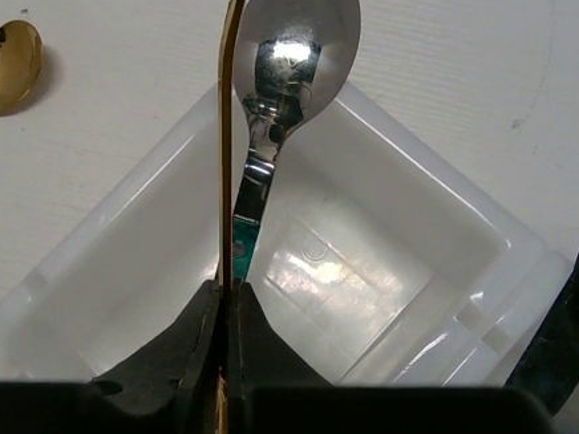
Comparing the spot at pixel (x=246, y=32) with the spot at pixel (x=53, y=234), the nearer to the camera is the spot at pixel (x=246, y=32).
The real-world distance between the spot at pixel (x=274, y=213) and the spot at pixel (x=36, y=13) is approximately 6.8 inches.
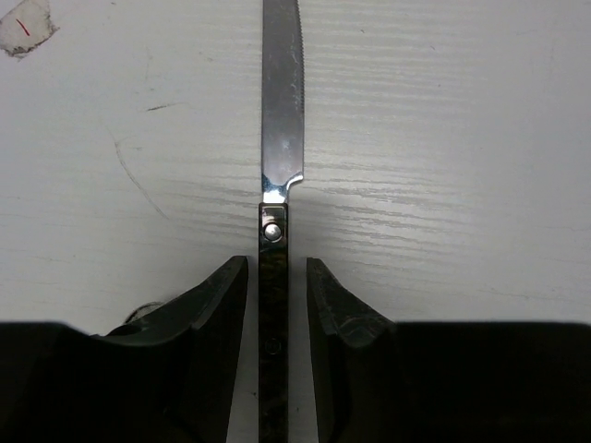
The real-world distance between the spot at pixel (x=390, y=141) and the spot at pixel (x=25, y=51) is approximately 6.5 inches.
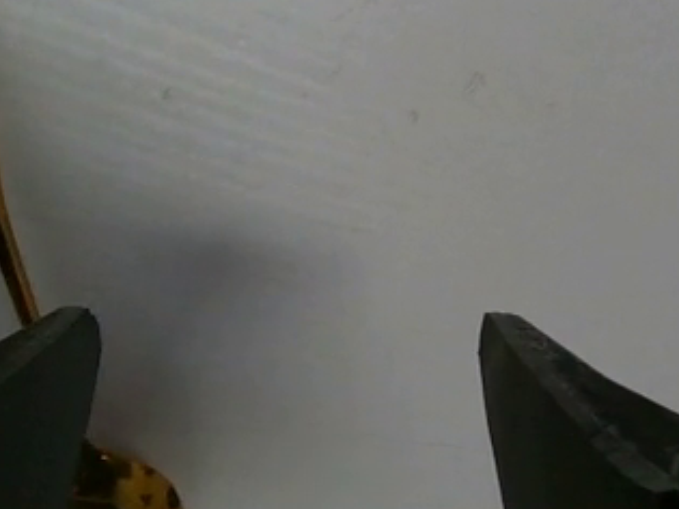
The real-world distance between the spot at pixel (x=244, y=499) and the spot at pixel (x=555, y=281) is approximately 4.5 inches.
